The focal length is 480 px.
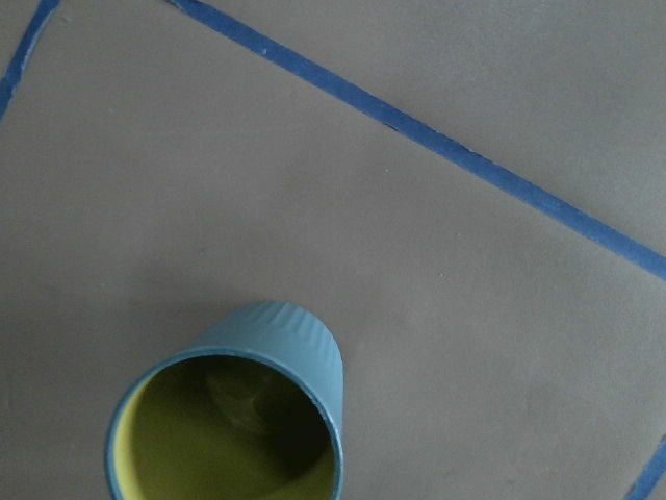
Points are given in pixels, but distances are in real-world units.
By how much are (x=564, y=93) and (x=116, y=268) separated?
253 millimetres

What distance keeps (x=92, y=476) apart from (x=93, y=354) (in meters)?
0.071

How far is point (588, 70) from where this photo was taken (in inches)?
9.51

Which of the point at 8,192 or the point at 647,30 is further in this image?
the point at 8,192

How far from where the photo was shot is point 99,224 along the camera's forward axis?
0.858 ft

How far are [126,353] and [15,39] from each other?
0.179m

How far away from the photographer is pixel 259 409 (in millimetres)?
253

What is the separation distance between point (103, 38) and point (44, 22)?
3.3cm

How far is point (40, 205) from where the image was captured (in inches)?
10.33

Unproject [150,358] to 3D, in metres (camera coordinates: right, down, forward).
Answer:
(-0.102, 0.061, 0.267)

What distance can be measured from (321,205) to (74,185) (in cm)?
13.4

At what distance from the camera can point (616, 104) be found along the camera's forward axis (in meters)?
0.242

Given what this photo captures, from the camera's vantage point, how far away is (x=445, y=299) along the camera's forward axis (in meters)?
0.255

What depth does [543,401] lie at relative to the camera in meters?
0.257

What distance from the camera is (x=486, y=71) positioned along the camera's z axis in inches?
9.62

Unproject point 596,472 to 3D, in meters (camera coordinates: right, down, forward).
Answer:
(0.141, 0.121, 0.258)

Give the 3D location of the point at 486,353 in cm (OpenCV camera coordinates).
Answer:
(8.1, 5.6, 25.6)

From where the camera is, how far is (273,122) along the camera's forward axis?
9.92 inches

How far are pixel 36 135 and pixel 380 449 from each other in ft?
0.828
